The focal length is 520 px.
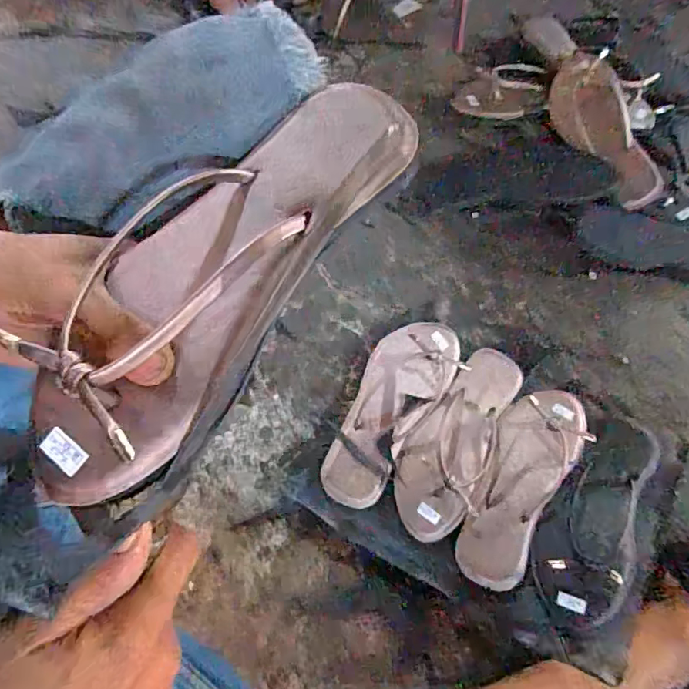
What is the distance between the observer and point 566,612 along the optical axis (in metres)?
0.492

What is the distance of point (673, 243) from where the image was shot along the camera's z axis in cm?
71.0

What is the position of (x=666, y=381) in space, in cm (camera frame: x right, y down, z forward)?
(40.2, 4.7, 65.1)

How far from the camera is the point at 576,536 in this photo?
0.531 m

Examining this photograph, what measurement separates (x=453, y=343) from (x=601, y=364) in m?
0.190

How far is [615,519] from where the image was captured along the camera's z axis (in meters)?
0.538

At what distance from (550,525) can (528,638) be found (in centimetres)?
11.1

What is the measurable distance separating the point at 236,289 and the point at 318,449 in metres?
0.392

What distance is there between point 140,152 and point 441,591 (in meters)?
0.480

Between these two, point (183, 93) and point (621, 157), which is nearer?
point (183, 93)

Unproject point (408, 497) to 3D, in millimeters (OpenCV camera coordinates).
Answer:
(70, 166, 565)

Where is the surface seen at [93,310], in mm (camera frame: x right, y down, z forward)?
(-114, -15, 237)

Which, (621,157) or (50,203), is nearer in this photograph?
(50,203)

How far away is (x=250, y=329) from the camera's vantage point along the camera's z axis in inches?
9.91

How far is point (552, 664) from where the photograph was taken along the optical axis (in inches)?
18.37

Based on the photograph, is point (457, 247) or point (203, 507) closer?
point (203, 507)

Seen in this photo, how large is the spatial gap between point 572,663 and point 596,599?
0.063m

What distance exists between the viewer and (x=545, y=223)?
0.724 metres

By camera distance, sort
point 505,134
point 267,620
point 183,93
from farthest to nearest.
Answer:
point 505,134 > point 267,620 > point 183,93

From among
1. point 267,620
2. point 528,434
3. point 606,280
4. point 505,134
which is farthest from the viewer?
point 505,134

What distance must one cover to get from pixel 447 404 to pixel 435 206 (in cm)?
29.6

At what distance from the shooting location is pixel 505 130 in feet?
2.532

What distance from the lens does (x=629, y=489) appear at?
1.827 feet
